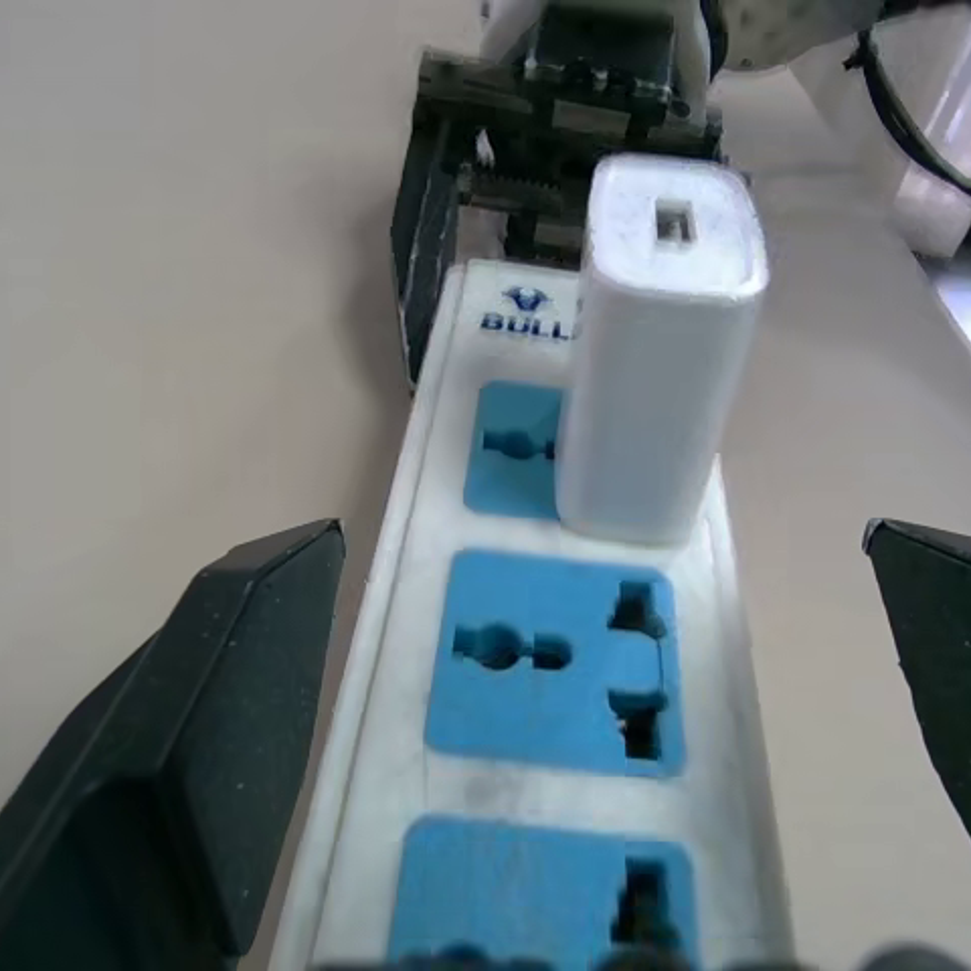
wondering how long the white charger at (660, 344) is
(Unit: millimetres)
57 millimetres.
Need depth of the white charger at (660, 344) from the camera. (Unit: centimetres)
9.9 centimetres.
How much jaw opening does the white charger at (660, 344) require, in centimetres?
2.2 centimetres.
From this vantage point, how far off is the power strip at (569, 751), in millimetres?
101 millimetres.
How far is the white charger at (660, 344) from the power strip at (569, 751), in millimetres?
52 millimetres.
